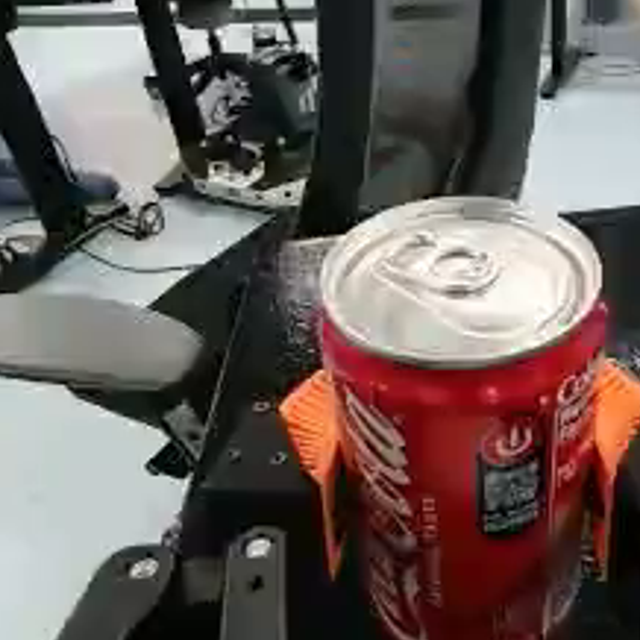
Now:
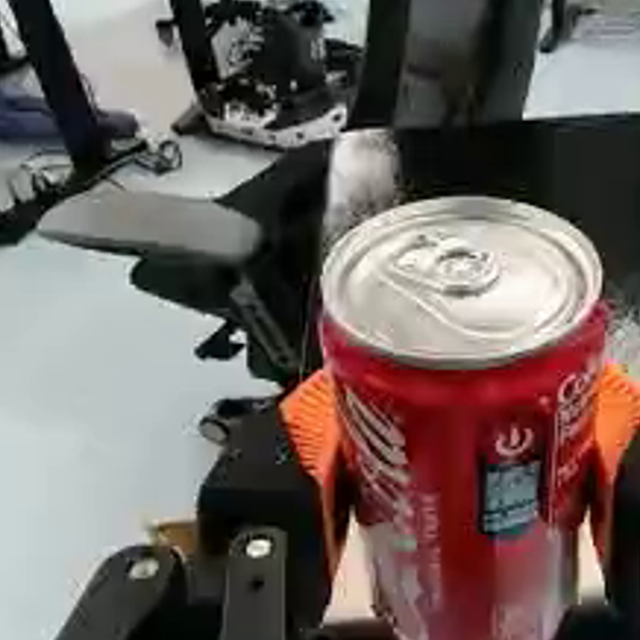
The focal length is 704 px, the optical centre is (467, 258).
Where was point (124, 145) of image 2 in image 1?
[102, 209]
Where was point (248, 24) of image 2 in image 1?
[235, 79]
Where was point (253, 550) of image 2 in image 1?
on the gripper
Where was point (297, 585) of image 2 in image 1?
on the gripper
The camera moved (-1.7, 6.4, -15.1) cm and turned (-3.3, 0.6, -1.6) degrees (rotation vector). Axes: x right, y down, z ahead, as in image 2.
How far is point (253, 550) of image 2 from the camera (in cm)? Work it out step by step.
Match in image 1: it moves with the camera, so can't triangulate
Depth by eye: about 12.4 cm
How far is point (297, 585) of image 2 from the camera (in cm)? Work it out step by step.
Match in image 1: it moves with the camera, so can't triangulate
Depth by eye: about 12.9 cm
